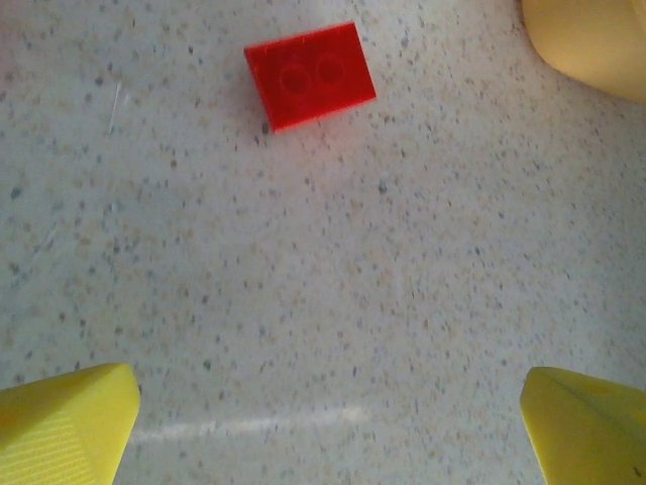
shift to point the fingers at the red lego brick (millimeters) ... 7 to the left, 61 up
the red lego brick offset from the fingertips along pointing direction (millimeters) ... 98
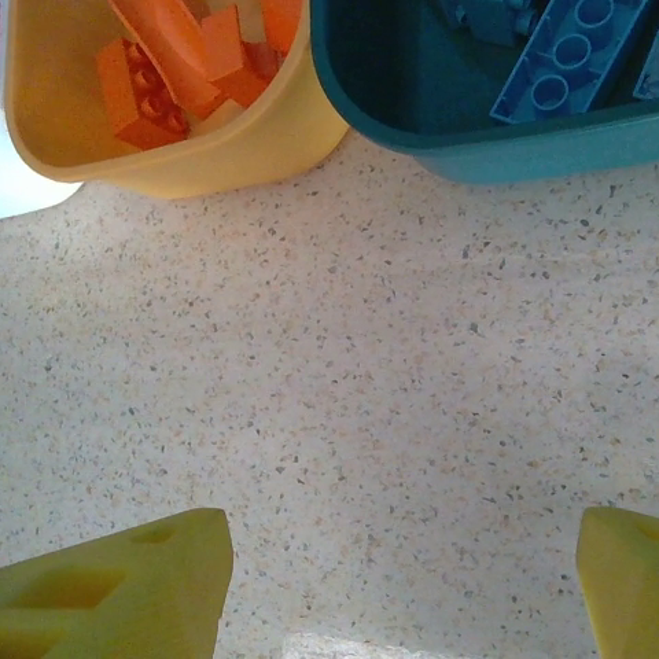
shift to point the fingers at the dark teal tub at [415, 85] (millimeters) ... 7 to the right, 67 up
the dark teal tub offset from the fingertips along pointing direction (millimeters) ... 185
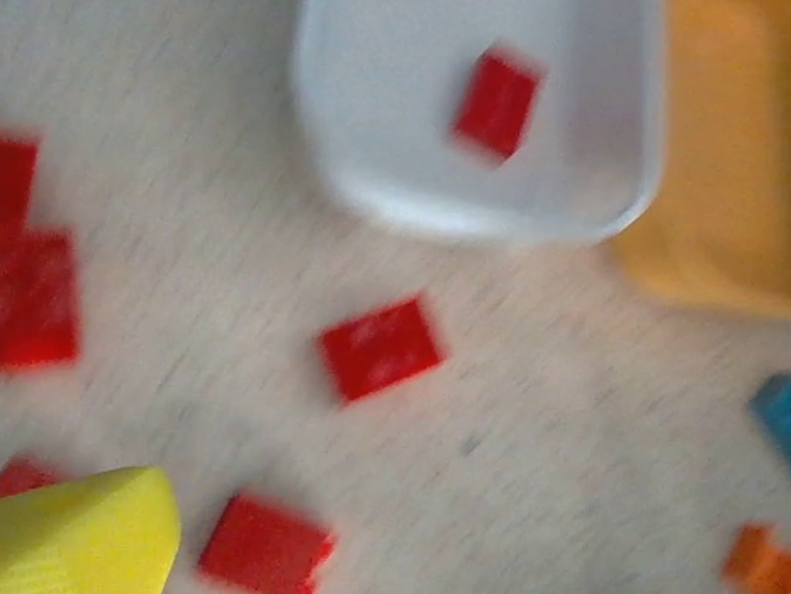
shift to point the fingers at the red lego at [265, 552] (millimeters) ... 85 to the left, 129 down
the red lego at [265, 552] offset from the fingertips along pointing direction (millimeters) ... 96
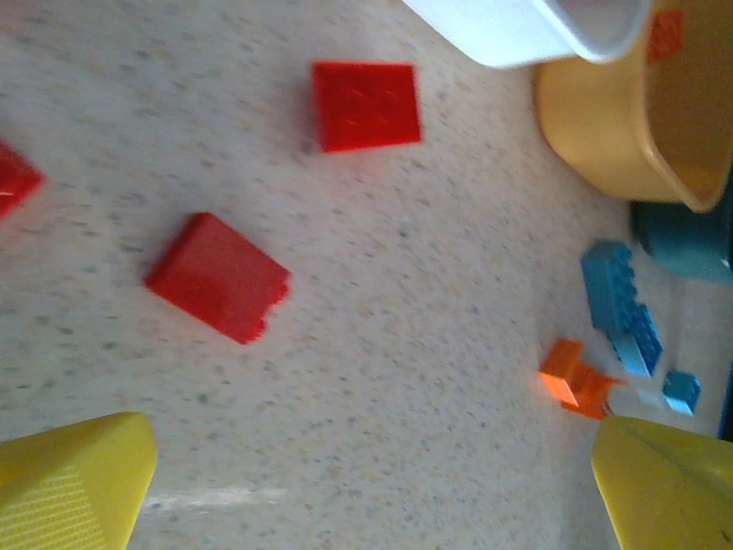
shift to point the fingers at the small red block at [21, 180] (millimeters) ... 88 to the left, 44 up
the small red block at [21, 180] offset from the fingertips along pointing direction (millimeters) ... 39
